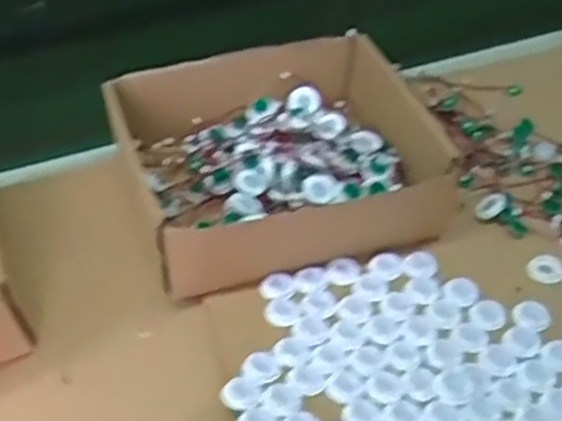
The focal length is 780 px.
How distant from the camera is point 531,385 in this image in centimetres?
47.2

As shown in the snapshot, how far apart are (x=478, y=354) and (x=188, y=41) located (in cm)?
66.8

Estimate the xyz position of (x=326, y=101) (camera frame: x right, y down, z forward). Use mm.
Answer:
(37, -90, 649)

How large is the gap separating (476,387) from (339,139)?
0.733ft

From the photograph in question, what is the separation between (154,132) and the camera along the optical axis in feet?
2.035

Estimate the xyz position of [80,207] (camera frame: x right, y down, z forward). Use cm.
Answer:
(-14.6, -0.2, 56.3)

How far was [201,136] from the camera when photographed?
24.46 inches

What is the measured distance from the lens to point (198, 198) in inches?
23.06

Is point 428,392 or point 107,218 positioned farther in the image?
point 107,218

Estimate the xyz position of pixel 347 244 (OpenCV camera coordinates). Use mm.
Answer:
(46, 24, 543)

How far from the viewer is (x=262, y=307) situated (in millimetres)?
514

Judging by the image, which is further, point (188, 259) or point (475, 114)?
point (475, 114)

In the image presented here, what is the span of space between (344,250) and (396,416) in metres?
0.133

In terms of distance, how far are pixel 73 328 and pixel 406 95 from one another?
285mm

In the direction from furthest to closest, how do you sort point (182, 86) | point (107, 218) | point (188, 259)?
point (182, 86) > point (107, 218) > point (188, 259)

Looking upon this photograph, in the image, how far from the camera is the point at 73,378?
49.4 centimetres

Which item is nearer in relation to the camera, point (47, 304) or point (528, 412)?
point (528, 412)

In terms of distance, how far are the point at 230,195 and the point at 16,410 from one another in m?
0.210

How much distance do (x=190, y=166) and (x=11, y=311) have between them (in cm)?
19.1

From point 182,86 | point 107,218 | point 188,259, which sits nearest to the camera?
point 188,259

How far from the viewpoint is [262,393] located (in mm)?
452

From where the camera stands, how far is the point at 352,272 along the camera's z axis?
538 millimetres

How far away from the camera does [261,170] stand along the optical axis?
22.67 inches
